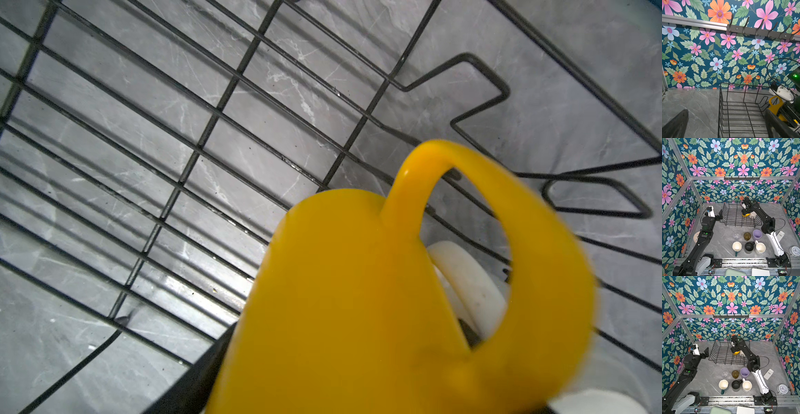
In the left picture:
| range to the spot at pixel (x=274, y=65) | 16 cm |
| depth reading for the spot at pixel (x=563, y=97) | 18 cm |
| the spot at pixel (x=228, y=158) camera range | 16 cm |
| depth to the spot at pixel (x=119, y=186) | 16 cm |
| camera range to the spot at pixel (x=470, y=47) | 17 cm |
